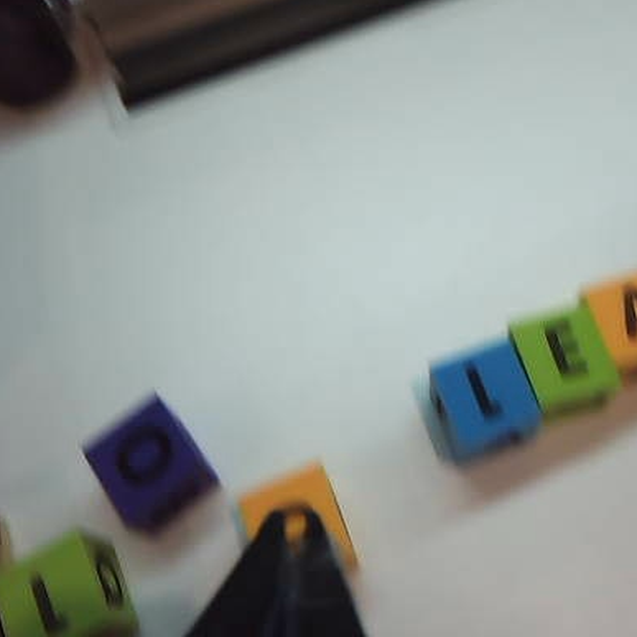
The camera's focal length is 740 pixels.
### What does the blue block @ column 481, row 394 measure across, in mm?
54 millimeters

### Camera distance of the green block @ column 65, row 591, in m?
0.394 meters

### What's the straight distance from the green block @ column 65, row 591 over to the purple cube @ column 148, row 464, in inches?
2.9 inches

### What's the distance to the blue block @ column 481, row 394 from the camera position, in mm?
430 millimeters

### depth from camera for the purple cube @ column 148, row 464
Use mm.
423 millimeters

